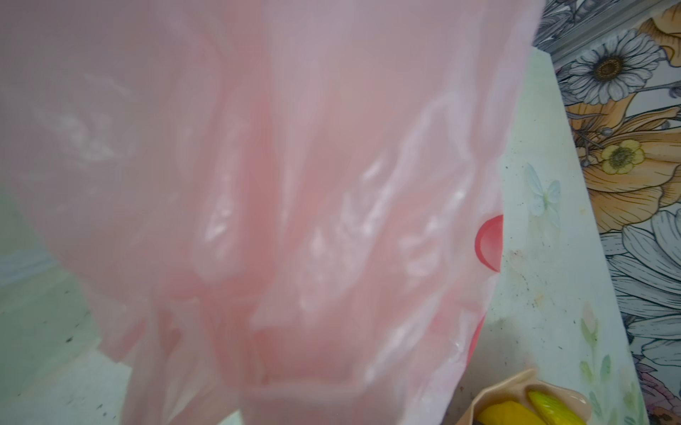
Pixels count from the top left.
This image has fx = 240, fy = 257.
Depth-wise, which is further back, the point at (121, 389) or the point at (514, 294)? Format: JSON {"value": "point at (514, 294)"}
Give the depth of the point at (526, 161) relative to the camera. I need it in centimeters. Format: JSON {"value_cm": 40.3}
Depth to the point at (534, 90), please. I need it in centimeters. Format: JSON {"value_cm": 45.9}
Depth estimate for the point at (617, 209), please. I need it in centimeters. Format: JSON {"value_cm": 49.7}
